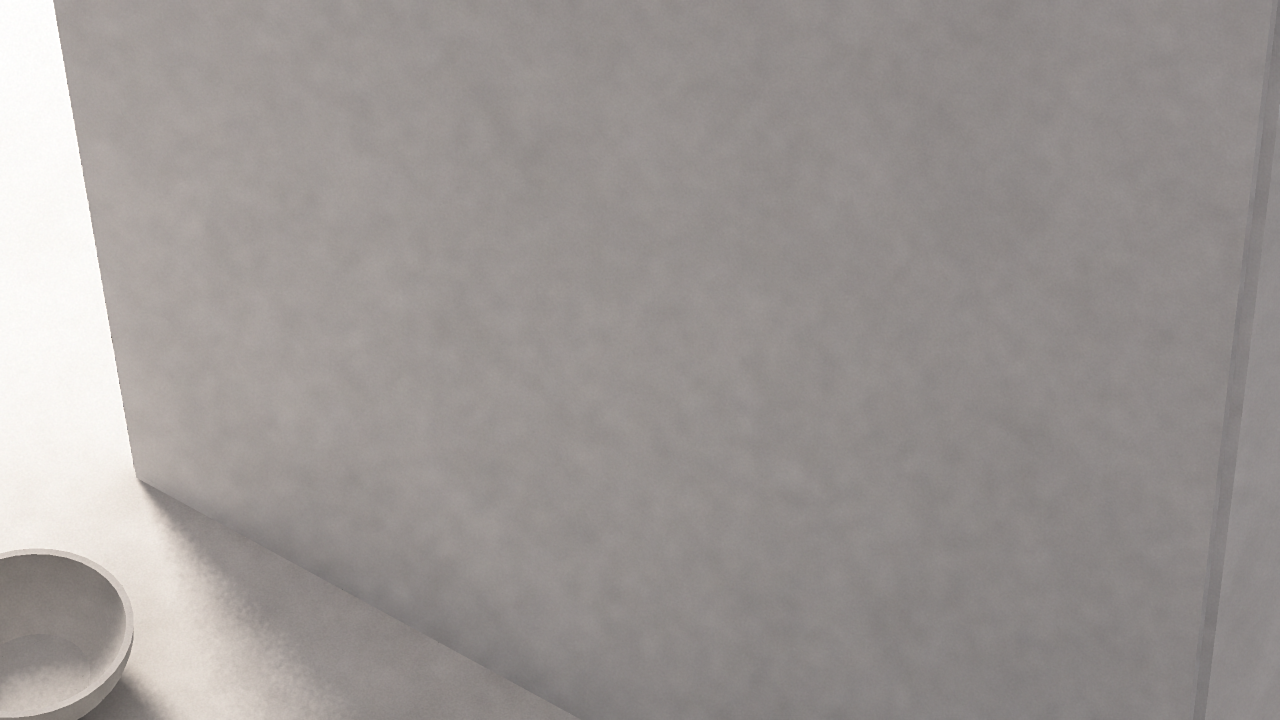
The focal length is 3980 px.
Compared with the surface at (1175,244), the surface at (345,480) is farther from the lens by 0.37 m.
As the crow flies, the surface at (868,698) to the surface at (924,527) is 0.11 m.
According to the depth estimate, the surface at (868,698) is 1.41 m from the camera.
